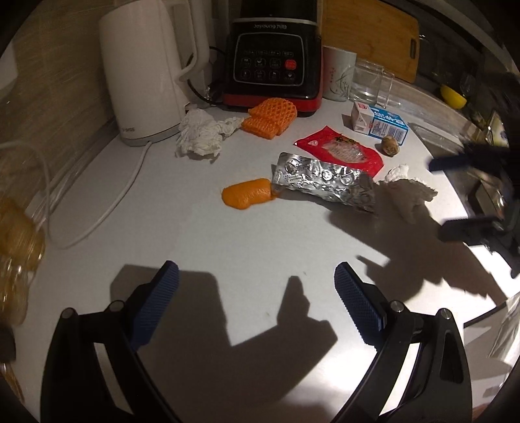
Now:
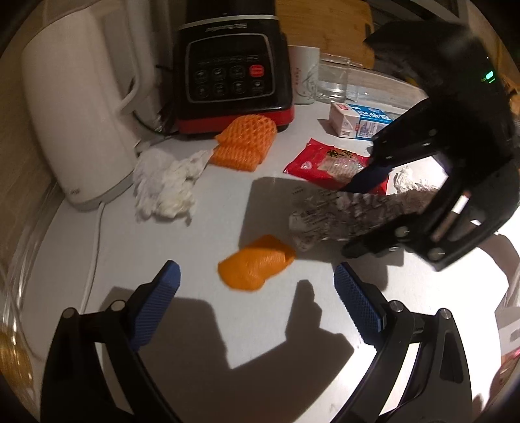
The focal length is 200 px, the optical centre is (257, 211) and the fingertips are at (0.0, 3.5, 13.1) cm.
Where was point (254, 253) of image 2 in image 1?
[249, 185]
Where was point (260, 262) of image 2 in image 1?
[251, 191]
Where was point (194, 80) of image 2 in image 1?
[240, 64]
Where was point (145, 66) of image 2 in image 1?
[202, 48]
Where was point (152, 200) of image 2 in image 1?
[190, 143]
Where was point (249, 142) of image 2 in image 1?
[272, 117]
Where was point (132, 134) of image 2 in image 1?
[185, 97]
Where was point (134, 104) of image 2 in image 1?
[190, 75]
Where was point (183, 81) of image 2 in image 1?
[231, 64]
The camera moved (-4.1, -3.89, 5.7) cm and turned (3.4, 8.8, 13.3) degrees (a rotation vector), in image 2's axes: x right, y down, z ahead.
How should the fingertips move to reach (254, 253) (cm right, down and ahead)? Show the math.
In image 1: (249, 185)
Lens distortion: small
With the camera's turn undone = (249, 185) rotated by (-3.4, -8.8, -13.3) degrees = (214, 203)
Disparity in y = 203 - 253 = -50 px
Pixels from centre = 203 - 211 = -8 px
Depth = (focal length * move down - pixels from centre * move ahead) / disparity = (200 * (-3.89) - (-8) * 5.7) / (-50) = (-778 - (-45.6)) / (-50) = -732.4 / (-50) = 14.6 cm
Right of the camera = (x - centre x) * depth / focal length = (254 - 257) * 14.6 / 200 = -0.2 cm
Down from the camera = (y - centre y) * depth / focal length = (253 - 211) * 14.6 / 200 = 3.1 cm
Offset = (right, down, depth) - fingertips = (-0.2, 3.1, 14.6) - (0.0, 3.5, 13.1) = (-0.2, -0.4, 1.5) cm
Would closing now pinch that exact spot? no
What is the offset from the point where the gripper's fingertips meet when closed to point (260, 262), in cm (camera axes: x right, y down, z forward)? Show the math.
In image 1: (251, 191)
Lens distortion: small
With the camera's turn undone = (251, 191) rotated by (-3.4, -8.8, -13.3) degrees = (217, 208)
Disparity in y = 208 - 262 = -54 px
Pixels from centre = 208 - 211 = -3 px
Depth = (focal length * move down - pixels from centre * move ahead) / disparity = (200 * (-3.89) - (-3) * 5.7) / (-54) = (-778 - (-17.1)) / (-54) = -760.9 / (-54) = 14.1 cm
Right of the camera = (x - centre x) * depth / focal length = (260 - 257) * 14.1 / 200 = 0.2 cm
Down from the camera = (y - centre y) * depth / focal length = (262 - 211) * 14.1 / 200 = 3.6 cm
Offset = (right, down, depth) - fingertips = (0.2, 3.6, 14.1) - (0.0, 3.5, 13.1) = (0.2, 0.1, 1.0) cm
Would closing now pinch that exact spot? maybe
